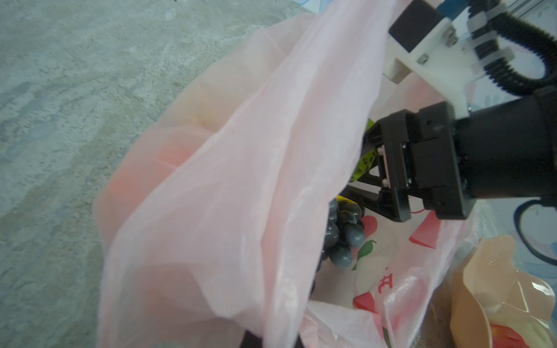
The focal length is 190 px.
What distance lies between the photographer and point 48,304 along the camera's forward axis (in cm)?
10.7

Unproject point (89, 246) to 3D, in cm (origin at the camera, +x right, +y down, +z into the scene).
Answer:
(-11.7, 4.1, 12.3)

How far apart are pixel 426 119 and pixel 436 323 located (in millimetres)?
266

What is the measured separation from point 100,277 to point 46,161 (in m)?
0.080

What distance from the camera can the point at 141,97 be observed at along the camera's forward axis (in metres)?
0.170

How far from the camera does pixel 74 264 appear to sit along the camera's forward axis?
0.385 ft

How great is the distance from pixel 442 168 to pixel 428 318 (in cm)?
23.0

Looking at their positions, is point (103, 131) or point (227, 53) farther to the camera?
point (227, 53)

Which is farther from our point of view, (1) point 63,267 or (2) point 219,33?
(2) point 219,33

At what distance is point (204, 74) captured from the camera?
8.08 inches

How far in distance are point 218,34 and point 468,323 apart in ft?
1.339

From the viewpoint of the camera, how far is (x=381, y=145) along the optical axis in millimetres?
140

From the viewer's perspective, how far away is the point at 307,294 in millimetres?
74

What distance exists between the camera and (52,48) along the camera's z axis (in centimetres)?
15.1

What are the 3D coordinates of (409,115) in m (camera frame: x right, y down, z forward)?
(0.087, -0.037, 0.125)

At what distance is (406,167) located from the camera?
12.7 centimetres

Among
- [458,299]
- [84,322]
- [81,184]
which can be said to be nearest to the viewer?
[84,322]

